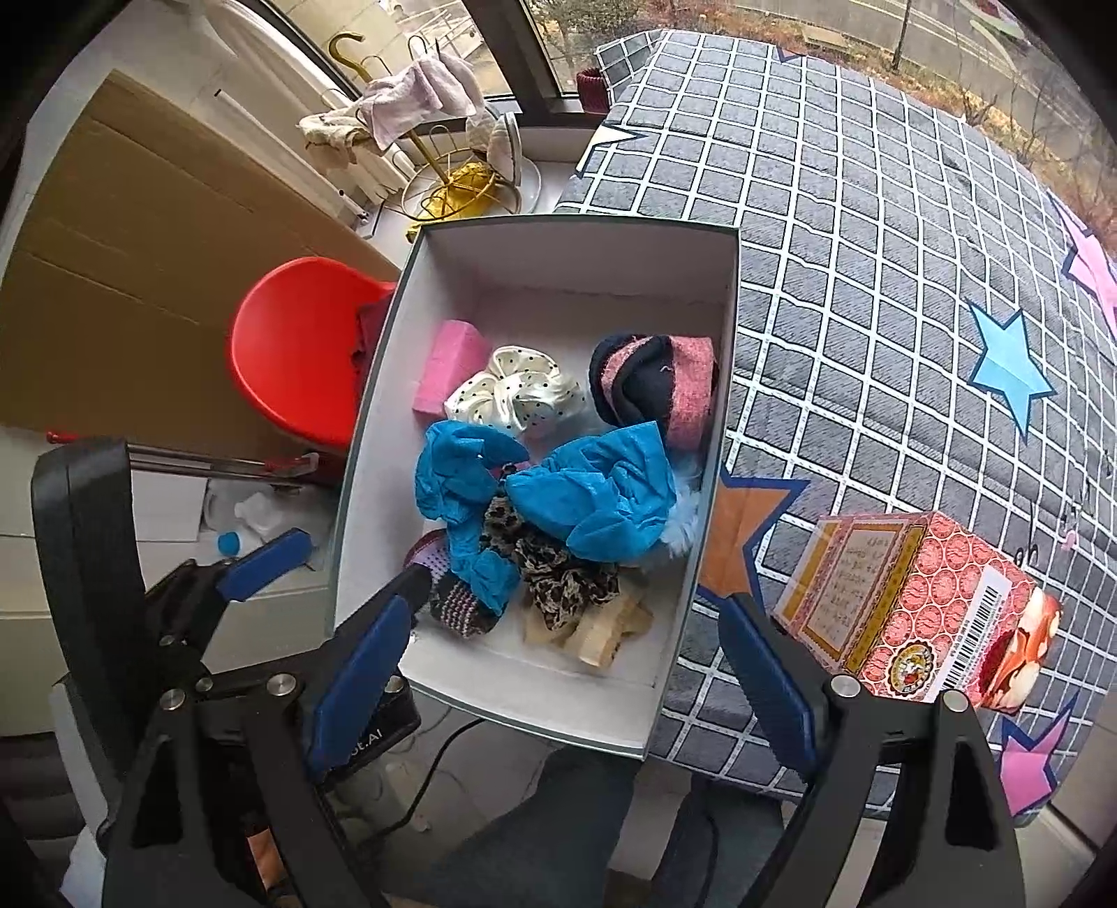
Operator: What's the grasp width for the blue cloth at (602, 493)?
Robot: 7.4 cm.
Operator: Which one's nearer, the leopard-print cloth at (564, 581) or the blue cloth at (602, 493)?
Robot: The blue cloth.
